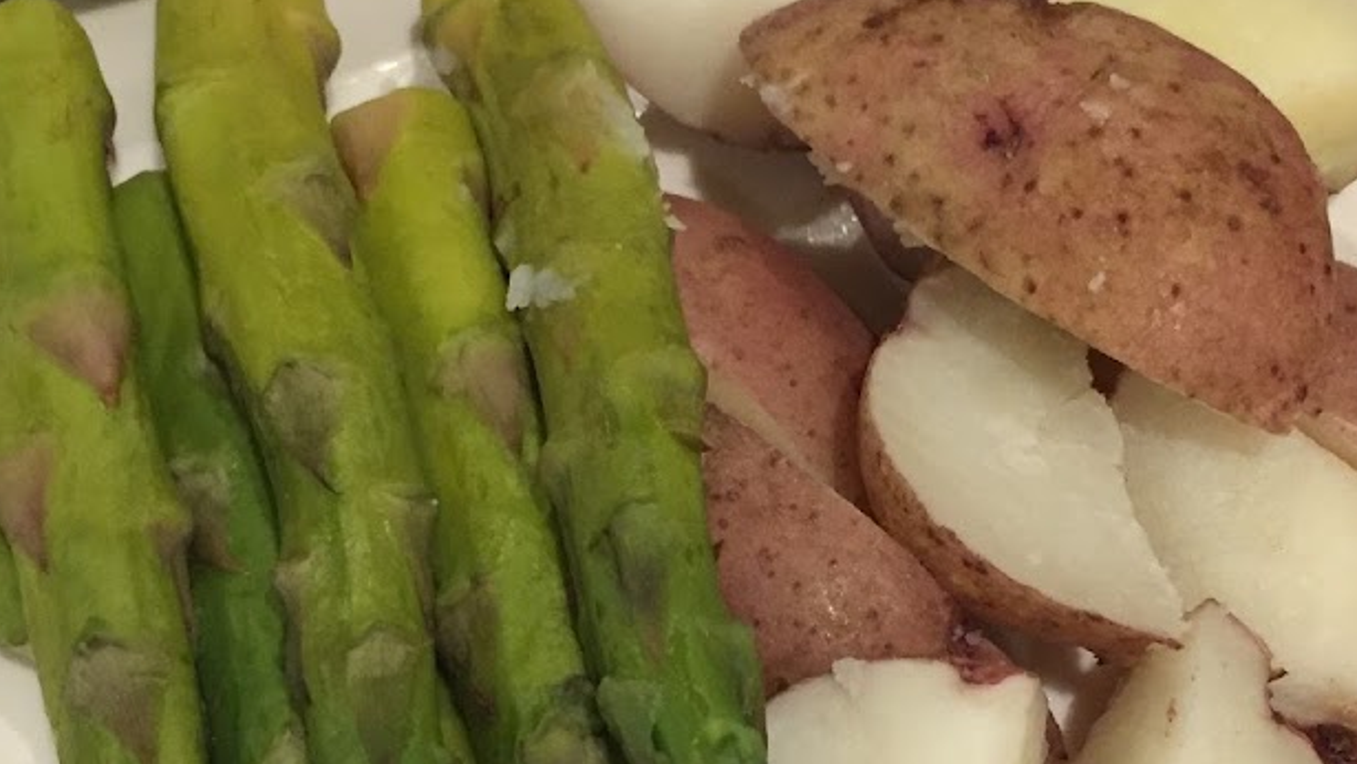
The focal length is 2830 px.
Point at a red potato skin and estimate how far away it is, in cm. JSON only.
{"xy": [1071, 171], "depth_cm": 29.3}
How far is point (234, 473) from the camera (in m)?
0.299
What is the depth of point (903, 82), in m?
0.299
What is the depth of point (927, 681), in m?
0.285
